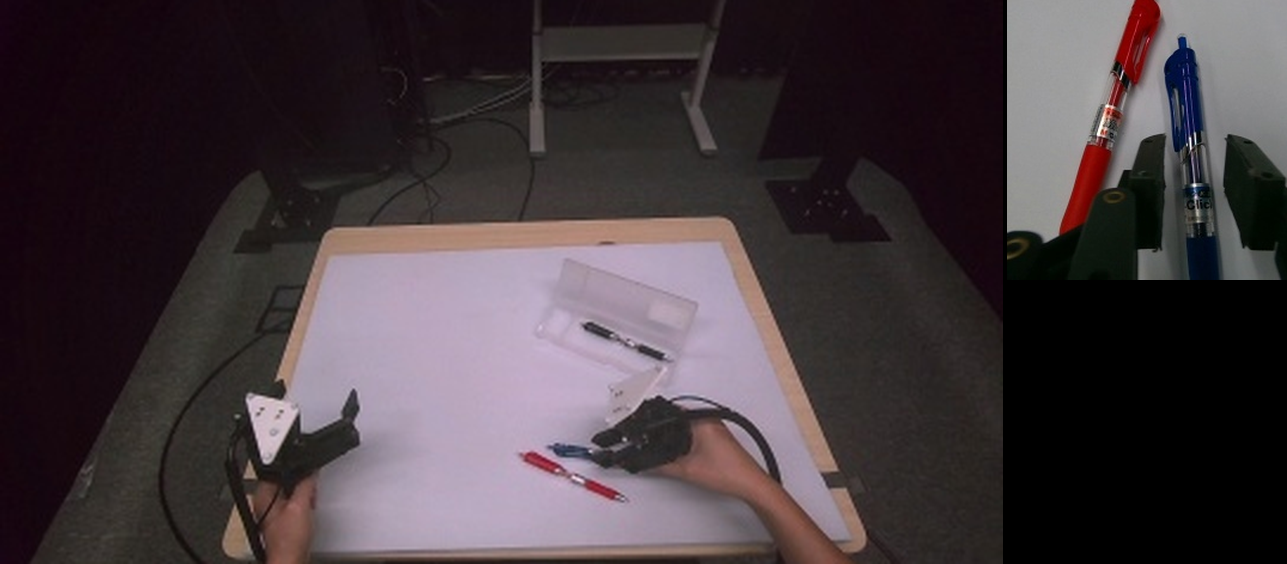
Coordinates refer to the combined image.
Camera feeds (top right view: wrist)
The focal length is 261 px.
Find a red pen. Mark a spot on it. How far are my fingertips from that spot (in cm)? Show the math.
Where the fingertips would meet: pixel (1189, 156), depth ≈ 11.2 cm
Red pen: pixel (1114, 107), depth ≈ 11.9 cm
Forward = object depth - fingertip depth = 11.9 - 11.2 = 0.7 cm
Right of the fingertips ≈ -3.4 cm
Down from the fingertips ≈ -2.2 cm
Total distance = sqrt(forward^2 + right^2 + down^2) = sqrt(0.7^2 + (-3.4)^2 + (-2.2)^2) = 4.1 cm
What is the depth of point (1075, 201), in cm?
10.7
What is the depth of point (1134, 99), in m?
0.130
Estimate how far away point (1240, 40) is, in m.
0.137
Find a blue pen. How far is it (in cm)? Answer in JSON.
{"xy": [1189, 155], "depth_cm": 11.1}
